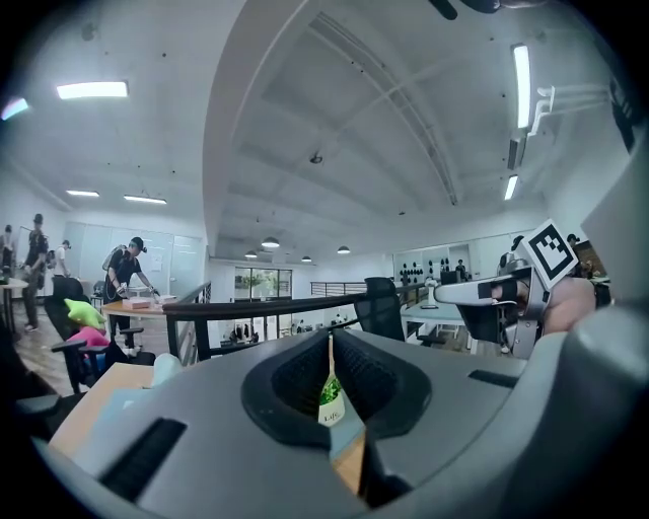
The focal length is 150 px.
Input: Which is closer to the camera if you compare point (260, 331) and point (297, 212)? Tell me briefly.
Output: The nearer one is point (297, 212).
Input: depth from camera for point (320, 214)
(Unit: feet) Tell me briefly.
Output: The camera is 17.5 feet from point (320, 214).
Input: Give me the range from the camera to point (441, 315). (Unit: feet) Tell me briefly.
Output: Roughly 4.1 feet from the viewpoint.
Input: Compute the depth of point (377, 210) in camera coordinates. (Unit: feet) Tell me briefly.
Output: Approximately 17.0 feet.
Input: depth from camera for point (196, 252)
(Unit: feet) Tell me briefly.
Output: 12.1 feet or so.
Input: What's the straight distance from point (377, 210) over to point (231, 232)? (Unit: feet) Tell me briefly.
Output: 19.2 feet or so.
Input: What depth does the camera see point (231, 232) at? (Unit: feet) Tell me briefly.
Output: Estimated at 19.0 feet.
Input: Work out how far point (260, 331) is from point (441, 315). (Unit: feet) Tell me briefly.
Output: Straight line: 25.2 feet.
